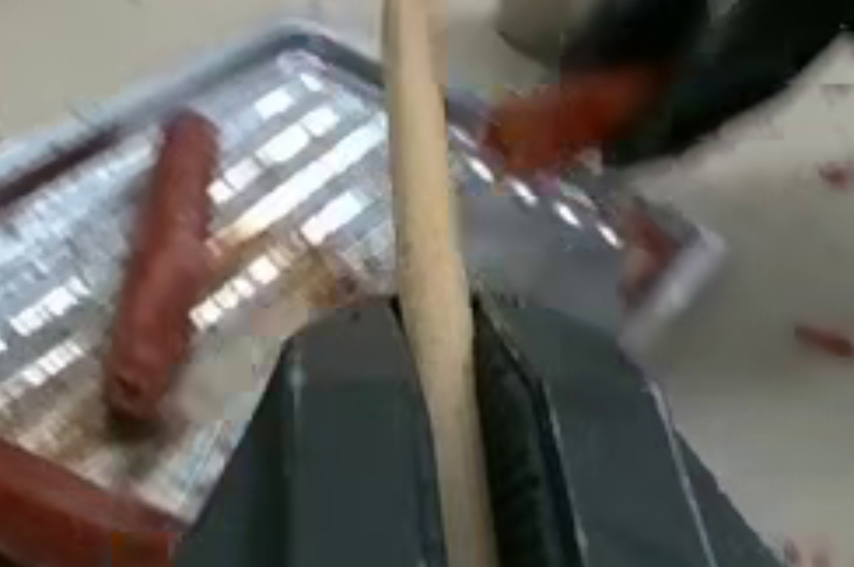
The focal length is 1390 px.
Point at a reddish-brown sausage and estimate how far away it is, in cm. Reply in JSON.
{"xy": [565, 120], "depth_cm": 30.8}
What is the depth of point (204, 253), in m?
0.288
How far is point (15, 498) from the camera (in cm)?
21.5
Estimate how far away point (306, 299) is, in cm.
29.7
